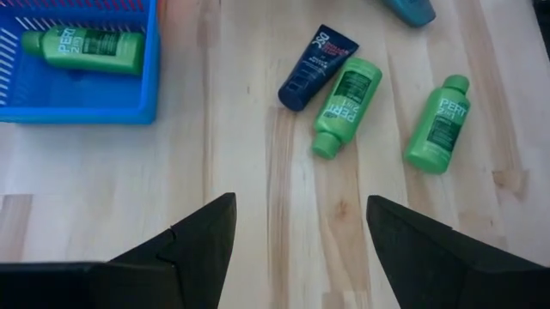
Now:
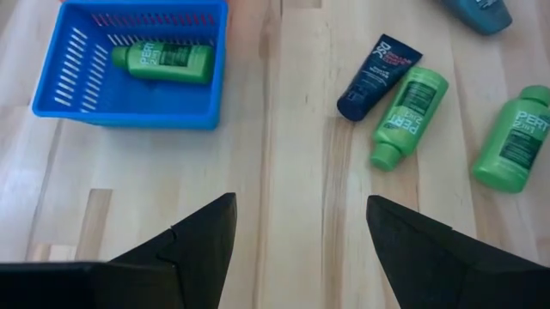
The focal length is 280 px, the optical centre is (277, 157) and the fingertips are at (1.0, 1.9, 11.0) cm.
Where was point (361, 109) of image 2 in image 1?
[302, 99]
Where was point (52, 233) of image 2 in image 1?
out of view
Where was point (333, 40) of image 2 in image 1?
[274, 30]
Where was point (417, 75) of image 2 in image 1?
[354, 65]
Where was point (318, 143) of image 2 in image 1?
[261, 134]
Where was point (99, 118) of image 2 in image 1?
[12, 113]
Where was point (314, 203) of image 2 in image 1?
[258, 196]
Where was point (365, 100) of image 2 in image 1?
[305, 90]
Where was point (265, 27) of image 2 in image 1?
[203, 14]
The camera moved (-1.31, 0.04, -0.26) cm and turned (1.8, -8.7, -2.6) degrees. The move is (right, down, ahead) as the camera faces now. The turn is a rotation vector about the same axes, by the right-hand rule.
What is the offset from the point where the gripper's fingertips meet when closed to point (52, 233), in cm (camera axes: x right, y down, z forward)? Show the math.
Match in image 1: out of view, so can't triangulate
Depth ≈ 25.0 cm
Right of the camera ≈ -20.4 cm
Down from the camera ≈ 7.0 cm
From the fingertips = (right, down, depth) - fingertips = (-20.4, 7.0, 25.0) - (1.0, 1.9, 11.0) = (-21.4, 5.1, 14.0) cm
Between the fingers? no
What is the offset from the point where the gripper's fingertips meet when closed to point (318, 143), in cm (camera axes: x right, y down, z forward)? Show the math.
Match in image 1: (261, 134)
Lens distortion: small
Corrected for the turn = (261, 134) rotated by (-1.8, 8.7, 2.6) degrees = (304, 143)
Shift in x = 304 - 318 = -14 px
Pixels from centre = 304 - 277 = 27 px
Depth = (focal length * move right - pixels from centre * move ahead) / shift = (280 * (-1.31) - 27 * (-0.26)) / (-14) = (-366.8 - (-7.02)) / (-14) = -359.78 / (-14) = 25.7 cm
Right of the camera = (x - centre x) * depth / focal length = (318 - 277) * 25.7 / 280 = 3.8 cm
Down from the camera = (y - centre y) * depth / focal length = (143 - 157) * 25.7 / 280 = -1.3 cm
From the fingertips = (right, down, depth) - fingertips = (3.8, -1.3, 25.7) - (1.0, 1.9, 11.0) = (2.8, -3.2, 14.7) cm
Between the fingers? no
